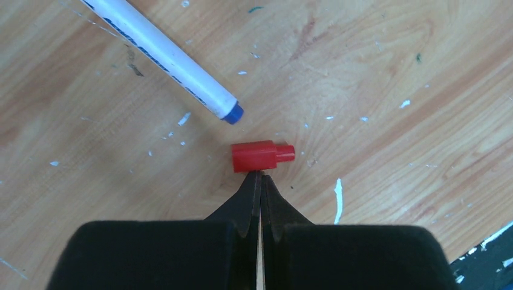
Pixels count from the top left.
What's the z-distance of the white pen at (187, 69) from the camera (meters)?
about 0.120 meters
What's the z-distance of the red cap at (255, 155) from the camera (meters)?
about 0.140 meters
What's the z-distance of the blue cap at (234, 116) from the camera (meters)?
about 0.130 meters
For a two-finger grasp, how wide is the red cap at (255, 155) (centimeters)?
about 1.5 centimeters
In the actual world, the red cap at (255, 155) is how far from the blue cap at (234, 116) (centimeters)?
about 2.4 centimeters
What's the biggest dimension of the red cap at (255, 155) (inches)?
about 1.3 inches
